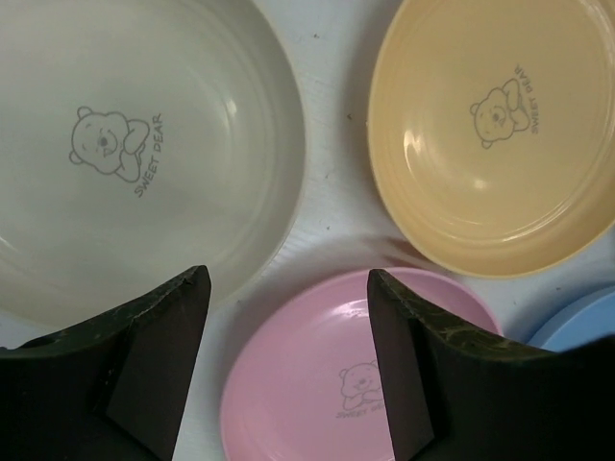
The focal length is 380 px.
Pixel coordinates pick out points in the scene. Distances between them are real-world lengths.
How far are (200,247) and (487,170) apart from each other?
0.612 feet

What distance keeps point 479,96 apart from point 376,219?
0.317ft

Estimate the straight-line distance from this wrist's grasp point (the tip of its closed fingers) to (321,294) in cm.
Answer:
9.2

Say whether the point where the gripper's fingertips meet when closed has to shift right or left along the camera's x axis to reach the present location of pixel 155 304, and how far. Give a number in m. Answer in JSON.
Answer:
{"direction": "left", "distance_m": 0.034}

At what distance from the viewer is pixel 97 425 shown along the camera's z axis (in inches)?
2.82

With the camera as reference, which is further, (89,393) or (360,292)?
(360,292)

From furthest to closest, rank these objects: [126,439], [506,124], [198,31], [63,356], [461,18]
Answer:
[506,124] → [461,18] → [198,31] → [126,439] → [63,356]

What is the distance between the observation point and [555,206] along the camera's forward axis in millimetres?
256

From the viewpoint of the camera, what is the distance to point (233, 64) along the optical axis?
0.20 metres

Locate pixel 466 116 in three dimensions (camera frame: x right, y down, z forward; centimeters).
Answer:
(10.2, -7.2, 22.9)

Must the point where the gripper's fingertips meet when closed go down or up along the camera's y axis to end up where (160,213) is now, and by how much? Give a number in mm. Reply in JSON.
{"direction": "up", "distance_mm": 28}

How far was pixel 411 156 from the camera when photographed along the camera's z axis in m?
0.23

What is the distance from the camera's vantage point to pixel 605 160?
0.822ft

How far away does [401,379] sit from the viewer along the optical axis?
100mm

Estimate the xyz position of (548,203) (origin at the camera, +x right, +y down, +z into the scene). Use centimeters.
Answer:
(16.9, -2.1, 25.5)

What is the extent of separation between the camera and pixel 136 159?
0.20 meters

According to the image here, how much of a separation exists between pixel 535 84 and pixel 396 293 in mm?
202

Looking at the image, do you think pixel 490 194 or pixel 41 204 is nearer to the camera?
pixel 41 204

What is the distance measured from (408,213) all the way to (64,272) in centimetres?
20.0

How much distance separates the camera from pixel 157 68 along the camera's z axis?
191mm

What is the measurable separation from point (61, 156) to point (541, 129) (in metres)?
0.29

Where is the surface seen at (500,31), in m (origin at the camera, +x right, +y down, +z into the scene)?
(0.117, -0.119, 0.218)

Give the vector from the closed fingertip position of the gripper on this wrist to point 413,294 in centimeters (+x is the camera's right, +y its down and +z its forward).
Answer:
(3.9, 0.1, -3.7)

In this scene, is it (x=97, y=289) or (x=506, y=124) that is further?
(x=506, y=124)

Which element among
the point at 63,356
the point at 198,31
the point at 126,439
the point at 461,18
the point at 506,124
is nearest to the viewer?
the point at 63,356

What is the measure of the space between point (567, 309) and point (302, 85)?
0.822ft

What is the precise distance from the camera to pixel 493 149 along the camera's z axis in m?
0.24
